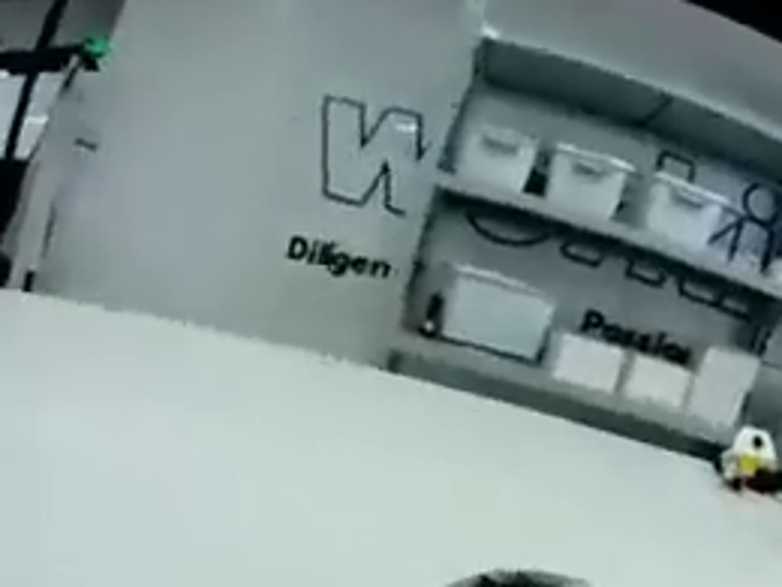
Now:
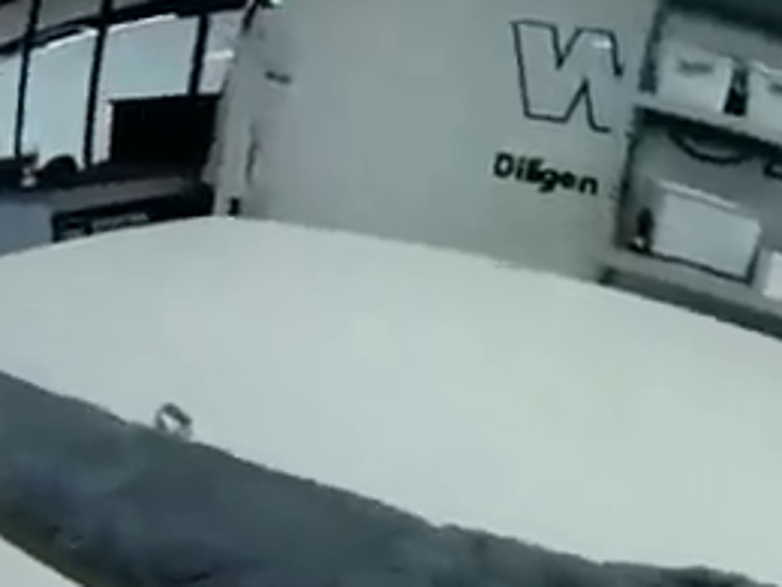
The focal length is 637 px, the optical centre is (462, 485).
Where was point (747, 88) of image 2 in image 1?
[550, 169]
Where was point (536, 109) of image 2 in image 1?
[335, 190]
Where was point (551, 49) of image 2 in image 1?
[357, 129]
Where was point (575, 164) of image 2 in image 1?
[369, 247]
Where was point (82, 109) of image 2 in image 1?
out of view
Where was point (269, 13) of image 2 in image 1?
[91, 77]
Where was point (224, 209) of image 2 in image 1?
[17, 281]
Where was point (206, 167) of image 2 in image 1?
[4, 236]
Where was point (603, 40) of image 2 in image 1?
[409, 122]
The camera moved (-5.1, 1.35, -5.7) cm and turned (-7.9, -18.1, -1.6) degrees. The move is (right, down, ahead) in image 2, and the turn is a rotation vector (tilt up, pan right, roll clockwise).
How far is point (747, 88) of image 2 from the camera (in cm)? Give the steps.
In image 1: (550, 169)
Lens distortion: too large to triangulate
Estimated depth ≈ 174.9 cm
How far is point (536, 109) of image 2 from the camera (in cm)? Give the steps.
In image 1: (335, 190)
Lens distortion: too large to triangulate
Estimated depth ≈ 234.3 cm
